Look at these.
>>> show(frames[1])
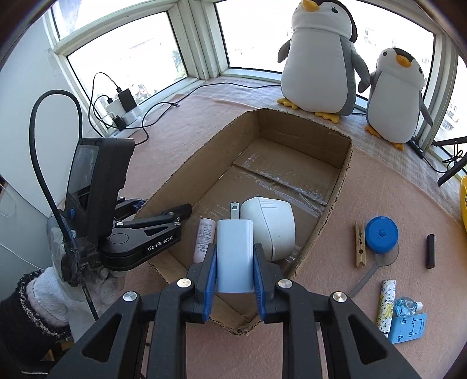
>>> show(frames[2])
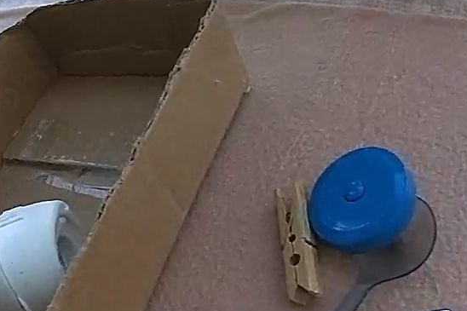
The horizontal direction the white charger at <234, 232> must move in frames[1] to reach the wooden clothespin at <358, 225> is right.
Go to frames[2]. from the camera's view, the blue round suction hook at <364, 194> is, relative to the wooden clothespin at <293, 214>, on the right.
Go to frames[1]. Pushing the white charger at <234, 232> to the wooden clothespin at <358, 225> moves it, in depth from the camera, farther
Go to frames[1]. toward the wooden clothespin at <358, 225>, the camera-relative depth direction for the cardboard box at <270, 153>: closer
